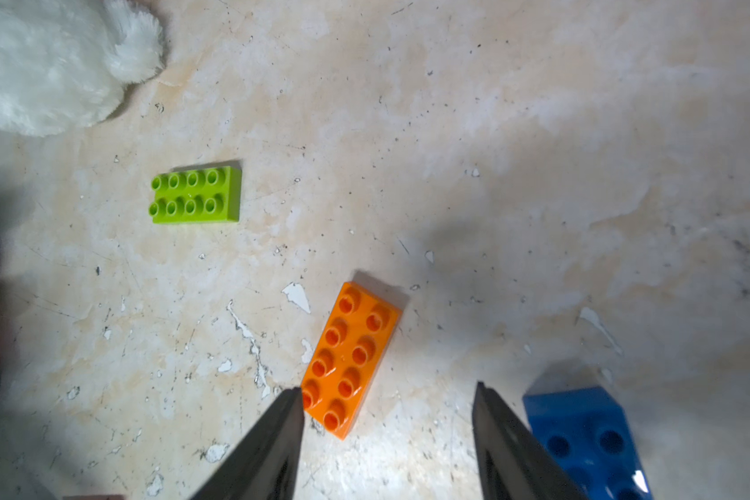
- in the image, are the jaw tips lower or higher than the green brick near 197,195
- lower
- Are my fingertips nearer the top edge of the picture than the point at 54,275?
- no
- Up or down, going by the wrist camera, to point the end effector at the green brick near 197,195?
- up
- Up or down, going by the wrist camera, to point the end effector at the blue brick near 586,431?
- down
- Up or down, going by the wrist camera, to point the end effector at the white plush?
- up
